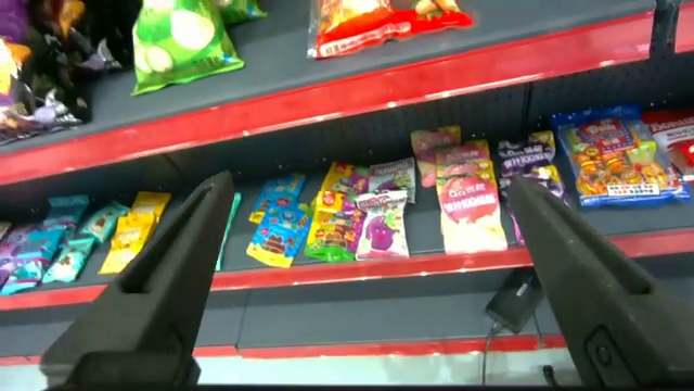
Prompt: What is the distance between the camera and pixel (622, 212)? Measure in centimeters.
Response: I'd estimate 62.5 cm.

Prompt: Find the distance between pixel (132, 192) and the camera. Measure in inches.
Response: 39.5 in.

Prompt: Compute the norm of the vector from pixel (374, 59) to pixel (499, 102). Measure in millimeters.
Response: Roughly 466 mm.

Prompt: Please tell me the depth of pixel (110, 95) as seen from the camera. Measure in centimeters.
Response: The camera is 51.7 cm from pixel (110, 95).

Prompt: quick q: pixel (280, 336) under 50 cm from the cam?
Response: No.

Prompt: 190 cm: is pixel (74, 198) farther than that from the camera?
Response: No.

